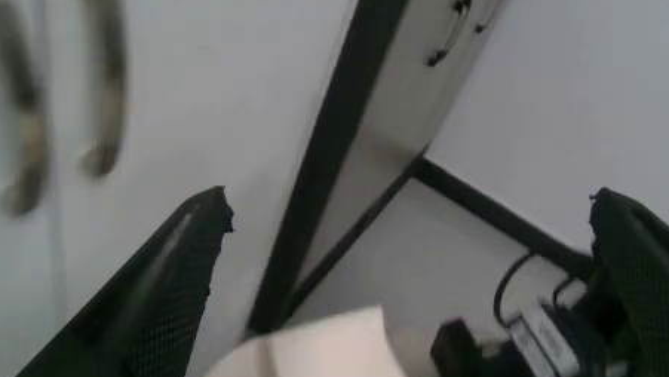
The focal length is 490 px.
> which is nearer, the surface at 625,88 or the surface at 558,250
The surface at 625,88, it seems.
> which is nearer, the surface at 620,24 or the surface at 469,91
The surface at 620,24, it seems.
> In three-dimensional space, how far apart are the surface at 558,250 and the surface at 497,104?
About 16.2 in apart.
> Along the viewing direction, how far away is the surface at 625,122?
It's about 41.6 in away.
